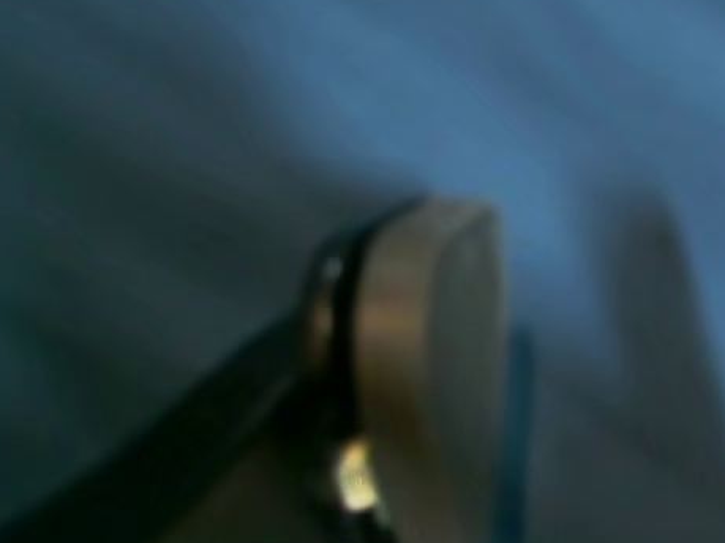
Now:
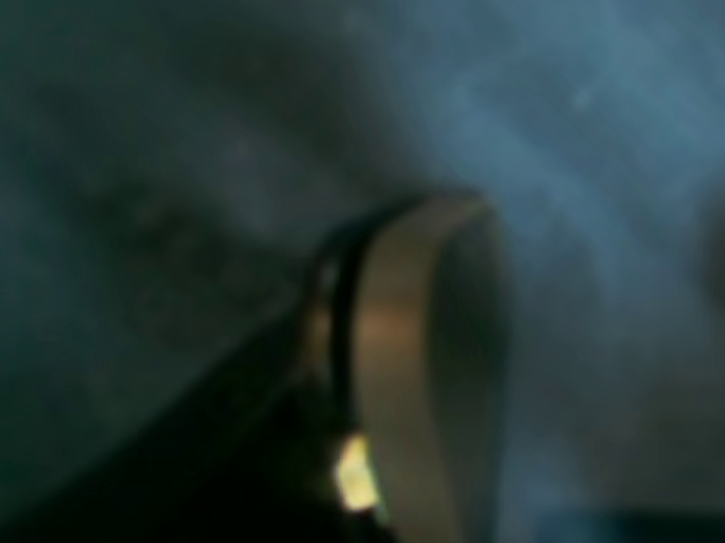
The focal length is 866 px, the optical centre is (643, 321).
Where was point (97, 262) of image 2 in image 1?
[59, 374]
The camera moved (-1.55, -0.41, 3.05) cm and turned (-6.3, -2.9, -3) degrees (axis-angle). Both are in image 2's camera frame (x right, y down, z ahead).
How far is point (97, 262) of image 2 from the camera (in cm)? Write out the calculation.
Match in image 1: (59, 374)
Lens distortion: small
Without the rotation = (59, 374) rotated by (6.3, 2.9, 3) degrees = (121, 250)
Parallax in x = 121 − 97 = 24 px
Pixels from centre = 121 − 643 = -522 px
Depth = (focal length × move right − pixels from centre × move ahead) / parallax = (866 × (-1.55) − (-522) × 3.05) / 24 = (-1342.3 − (-1592.1)) / 24 = 249.8 / 24 = 10.4 cm
